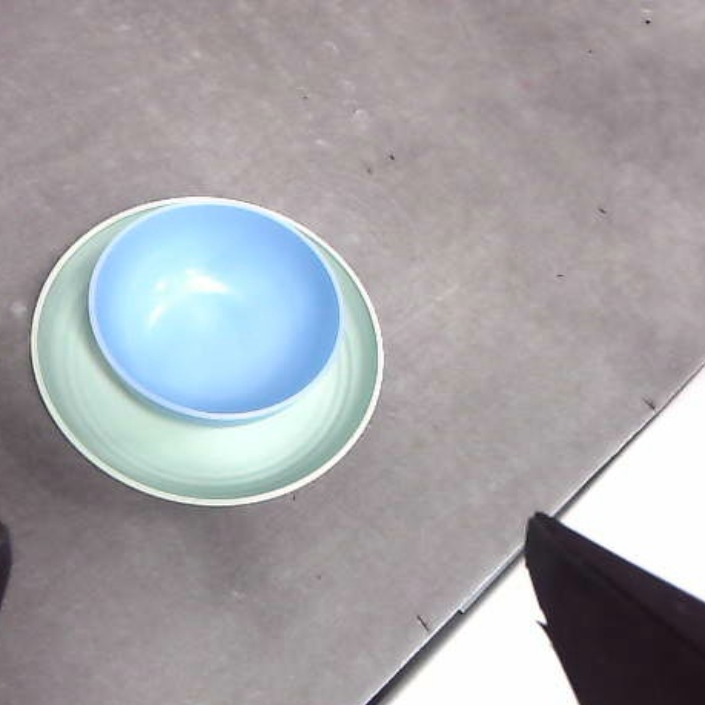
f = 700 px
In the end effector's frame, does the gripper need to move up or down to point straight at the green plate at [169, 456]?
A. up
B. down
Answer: B
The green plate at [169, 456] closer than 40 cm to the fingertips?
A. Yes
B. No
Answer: A
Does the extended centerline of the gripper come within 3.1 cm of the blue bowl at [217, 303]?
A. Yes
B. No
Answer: B
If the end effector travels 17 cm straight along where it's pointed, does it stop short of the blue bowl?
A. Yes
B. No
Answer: A
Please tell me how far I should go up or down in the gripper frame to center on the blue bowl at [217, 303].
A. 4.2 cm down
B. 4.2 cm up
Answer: A
